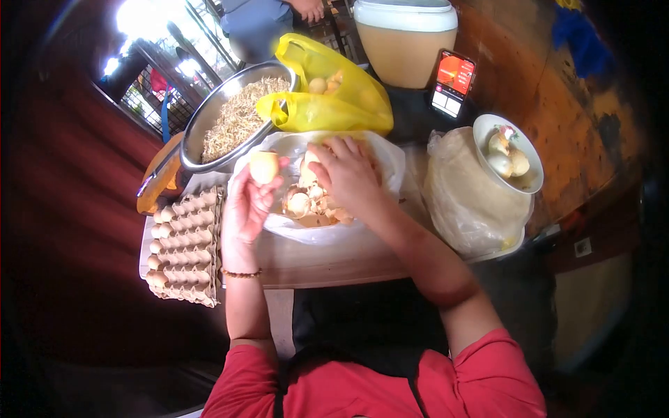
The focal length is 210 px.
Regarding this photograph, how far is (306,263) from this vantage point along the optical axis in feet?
1.300

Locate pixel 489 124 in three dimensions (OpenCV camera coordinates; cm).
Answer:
(26.7, -14.2, 26.2)

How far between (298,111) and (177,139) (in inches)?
24.12

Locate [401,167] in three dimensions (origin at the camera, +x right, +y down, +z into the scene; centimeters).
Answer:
(11.5, -6.6, 32.6)

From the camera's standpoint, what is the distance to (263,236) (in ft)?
1.451

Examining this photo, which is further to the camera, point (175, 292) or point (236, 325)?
point (175, 292)

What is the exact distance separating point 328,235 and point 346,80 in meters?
0.288

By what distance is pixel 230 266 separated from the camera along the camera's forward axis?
311 mm

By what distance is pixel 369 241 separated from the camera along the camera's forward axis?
369 millimetres

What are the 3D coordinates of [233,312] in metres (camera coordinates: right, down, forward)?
(-0.168, 0.179, 0.312)

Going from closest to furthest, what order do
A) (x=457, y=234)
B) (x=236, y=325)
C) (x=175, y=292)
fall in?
(x=457, y=234) < (x=236, y=325) < (x=175, y=292)

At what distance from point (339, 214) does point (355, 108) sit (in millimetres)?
198

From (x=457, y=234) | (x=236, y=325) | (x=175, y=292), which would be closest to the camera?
(x=457, y=234)

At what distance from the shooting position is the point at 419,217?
0.387 m

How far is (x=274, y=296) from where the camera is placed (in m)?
1.179

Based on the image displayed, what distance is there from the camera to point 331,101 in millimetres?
345

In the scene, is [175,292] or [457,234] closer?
[457,234]

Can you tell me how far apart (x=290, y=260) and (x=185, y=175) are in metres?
0.490

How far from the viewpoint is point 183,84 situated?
1662mm

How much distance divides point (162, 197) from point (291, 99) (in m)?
0.607

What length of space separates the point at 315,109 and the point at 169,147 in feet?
2.201

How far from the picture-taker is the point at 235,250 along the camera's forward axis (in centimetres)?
30.6

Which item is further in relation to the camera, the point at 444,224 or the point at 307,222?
the point at 307,222
